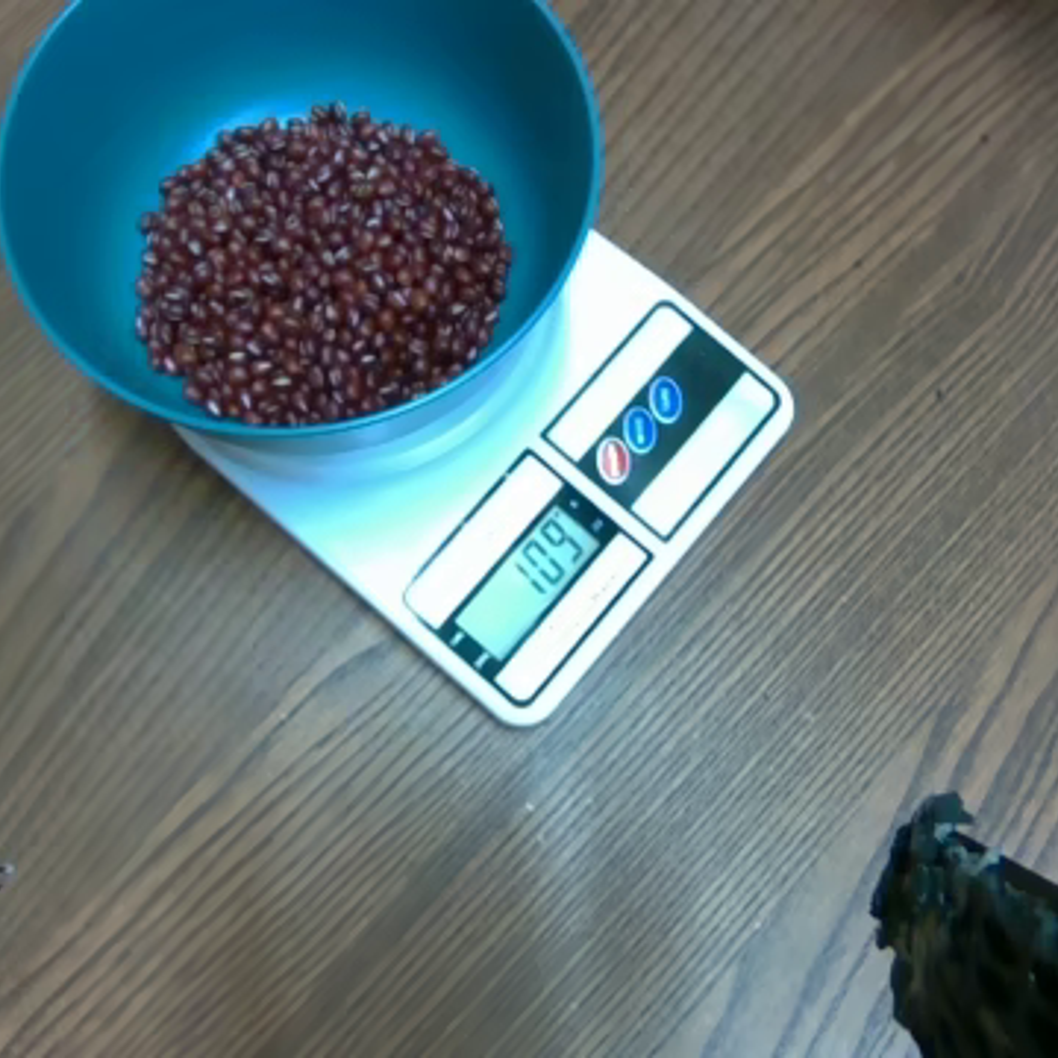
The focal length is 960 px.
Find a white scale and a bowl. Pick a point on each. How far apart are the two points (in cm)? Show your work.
White scale: pixel (509, 524), depth ≈ 31.6 cm
Bowl: pixel (151, 74), depth ≈ 30.2 cm
Offset across the image ≈ 18.3 cm
Depth offset = 31.6 - 30.2 = 1.4 cm
Straight-line distance = √(offset across the image² + depth offset²) = √(18.3² + 1.4²) = 18.4 cm
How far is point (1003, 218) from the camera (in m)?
0.360
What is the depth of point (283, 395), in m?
0.294
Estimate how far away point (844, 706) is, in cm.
31.7
